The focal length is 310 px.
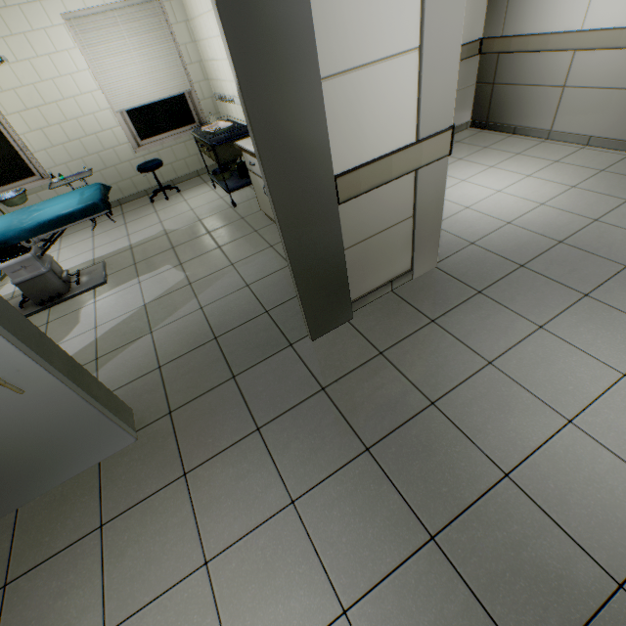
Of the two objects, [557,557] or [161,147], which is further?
[161,147]

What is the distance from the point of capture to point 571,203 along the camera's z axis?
3.16 meters

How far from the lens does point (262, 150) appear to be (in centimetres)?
152

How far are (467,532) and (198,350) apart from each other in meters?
2.19

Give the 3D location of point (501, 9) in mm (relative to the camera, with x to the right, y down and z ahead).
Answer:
(2470, -3984, 4105)

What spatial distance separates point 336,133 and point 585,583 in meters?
2.37

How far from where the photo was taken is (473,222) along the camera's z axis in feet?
10.7

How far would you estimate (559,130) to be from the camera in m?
4.17

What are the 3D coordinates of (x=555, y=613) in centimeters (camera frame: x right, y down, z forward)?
(96, 119, 124)

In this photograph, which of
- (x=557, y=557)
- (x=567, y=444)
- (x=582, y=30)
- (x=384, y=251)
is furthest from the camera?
(x=582, y=30)

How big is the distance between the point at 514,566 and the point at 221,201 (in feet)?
16.7

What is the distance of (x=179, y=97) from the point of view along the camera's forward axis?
5375 mm

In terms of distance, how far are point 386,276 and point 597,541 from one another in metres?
1.92

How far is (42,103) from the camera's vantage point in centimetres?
454

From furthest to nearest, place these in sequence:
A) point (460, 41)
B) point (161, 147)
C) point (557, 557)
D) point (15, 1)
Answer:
1. point (161, 147)
2. point (15, 1)
3. point (460, 41)
4. point (557, 557)

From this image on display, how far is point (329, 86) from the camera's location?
159cm

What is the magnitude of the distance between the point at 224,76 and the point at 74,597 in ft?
19.1

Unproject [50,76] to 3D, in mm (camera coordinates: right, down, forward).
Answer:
(-3727, -3352, 4441)

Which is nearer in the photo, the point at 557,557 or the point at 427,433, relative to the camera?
the point at 557,557

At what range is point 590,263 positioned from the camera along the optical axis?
2.54 meters

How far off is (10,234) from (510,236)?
15.7ft

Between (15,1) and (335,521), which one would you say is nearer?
(335,521)

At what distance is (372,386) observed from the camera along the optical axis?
210 centimetres
